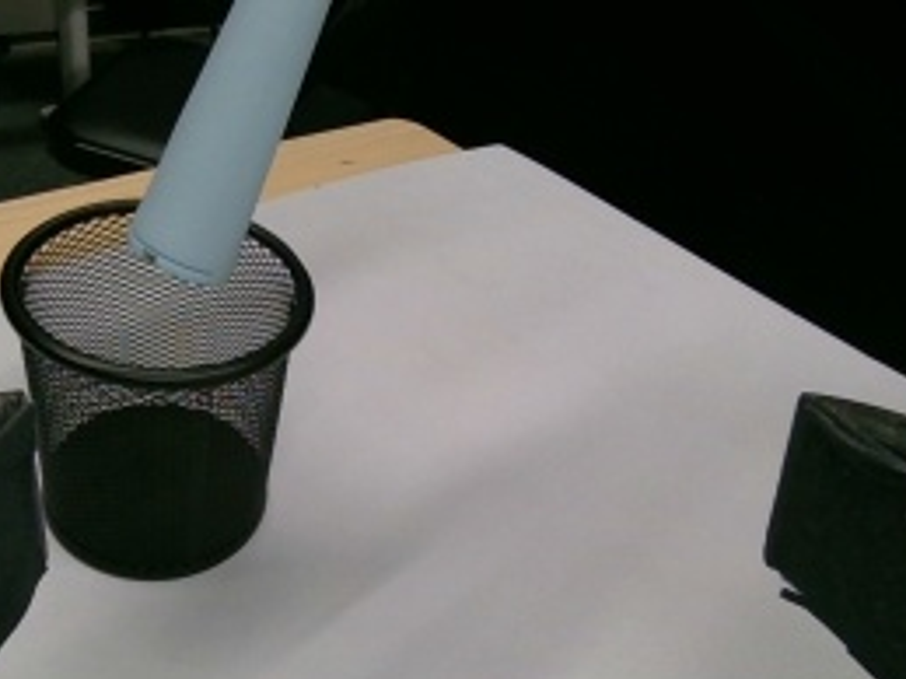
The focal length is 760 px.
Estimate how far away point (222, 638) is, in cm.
25.5
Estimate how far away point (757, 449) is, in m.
0.381
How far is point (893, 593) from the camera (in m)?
0.077
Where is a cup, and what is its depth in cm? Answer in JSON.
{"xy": [152, 348], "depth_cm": 27.1}
